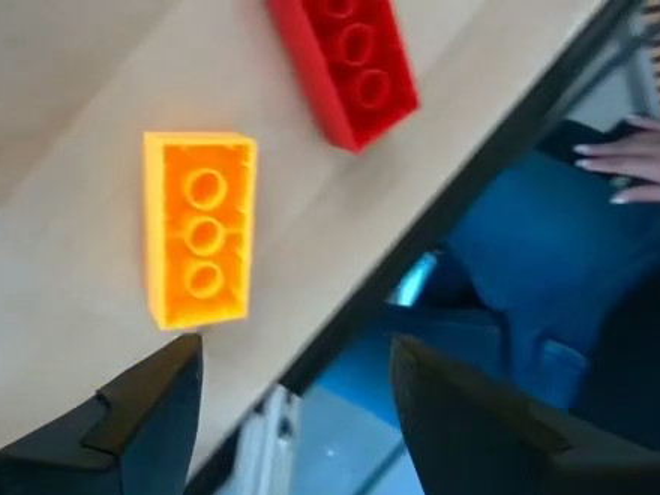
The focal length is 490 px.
Q1. distance from camera to the red block at (347, 68)?
A1. Roughly 168mm.

Q2. How long is the orange block at (201, 249) in actual size?
A2. Roughly 67mm.

Q3. is the orange block at (201, 249) thinner than 60mm across
Return a boolean.
A3. True

Q4. How far is the red block at (347, 68) to the orange block at (201, 249)?
A4. Roughly 80mm.

Q5. What is the depth value of the orange block at (201, 249)?
A5. Roughly 166mm.

